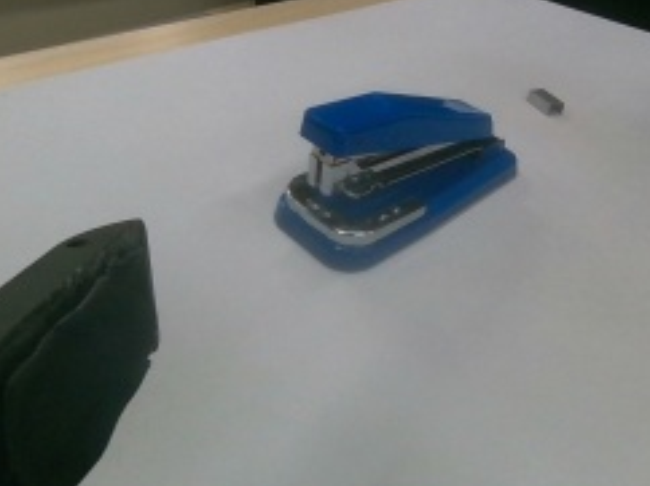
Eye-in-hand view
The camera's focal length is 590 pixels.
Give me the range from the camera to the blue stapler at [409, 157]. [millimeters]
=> approx. 277 millimeters
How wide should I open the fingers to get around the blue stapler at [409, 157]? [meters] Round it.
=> approx. 0.07 meters
